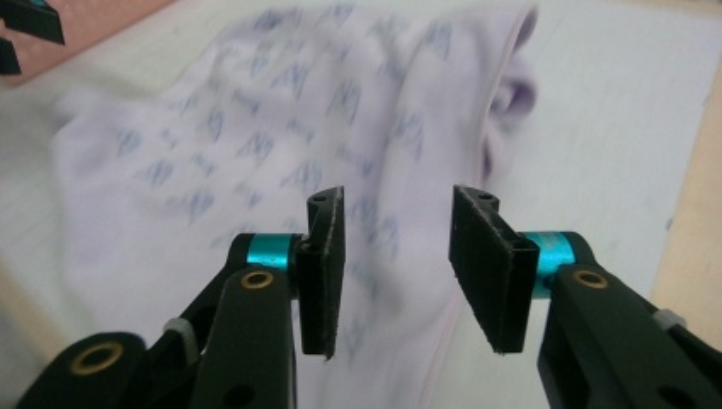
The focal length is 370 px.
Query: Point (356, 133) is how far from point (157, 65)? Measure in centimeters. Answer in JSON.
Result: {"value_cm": 24}
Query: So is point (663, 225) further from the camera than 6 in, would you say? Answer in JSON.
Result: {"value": true}
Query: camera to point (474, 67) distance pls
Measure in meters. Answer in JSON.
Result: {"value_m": 0.24}
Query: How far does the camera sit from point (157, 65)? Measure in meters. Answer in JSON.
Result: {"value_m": 0.38}
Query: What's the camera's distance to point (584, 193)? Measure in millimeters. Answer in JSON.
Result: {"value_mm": 233}
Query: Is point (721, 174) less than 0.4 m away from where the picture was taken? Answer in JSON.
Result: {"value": true}
